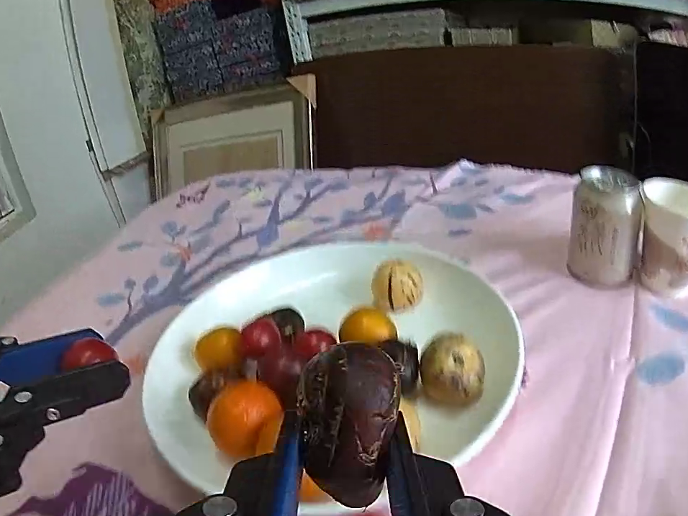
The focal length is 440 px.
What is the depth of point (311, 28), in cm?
110.1
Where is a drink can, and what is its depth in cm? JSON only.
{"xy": [607, 200], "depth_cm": 30.0}
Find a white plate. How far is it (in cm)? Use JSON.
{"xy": [324, 281], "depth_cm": 38.7}
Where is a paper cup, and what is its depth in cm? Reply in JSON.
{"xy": [679, 219], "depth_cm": 26.3}
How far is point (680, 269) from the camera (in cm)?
28.7
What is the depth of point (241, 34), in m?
1.219
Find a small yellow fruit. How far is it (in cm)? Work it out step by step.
Pixel: (396, 285)
Opposite edges: (371, 286), (422, 286)
Span in the image = 422 - 371 = 51 px
Physical span ~ 4.0 cm
Distance = focal length * physical span / span in the image = 440 * 4.0 / 51 = 34.5 cm
